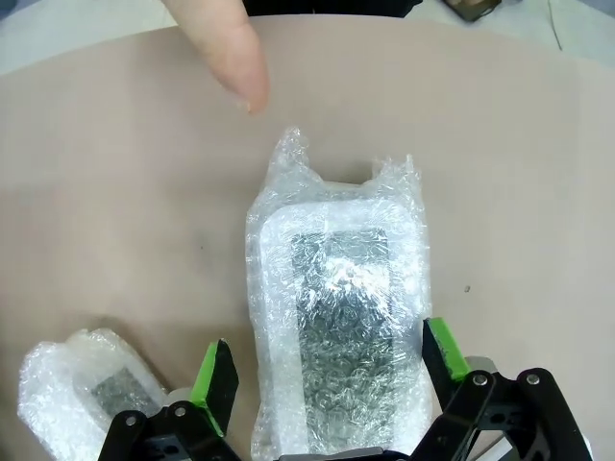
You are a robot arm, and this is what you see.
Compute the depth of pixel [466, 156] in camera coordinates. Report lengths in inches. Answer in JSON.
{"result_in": 7.6}
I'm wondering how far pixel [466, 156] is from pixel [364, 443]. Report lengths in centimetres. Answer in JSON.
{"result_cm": 17.0}
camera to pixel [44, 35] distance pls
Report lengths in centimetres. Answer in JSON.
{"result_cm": 103.1}
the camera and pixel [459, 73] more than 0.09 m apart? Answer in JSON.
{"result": true}
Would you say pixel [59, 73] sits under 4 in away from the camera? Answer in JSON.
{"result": false}
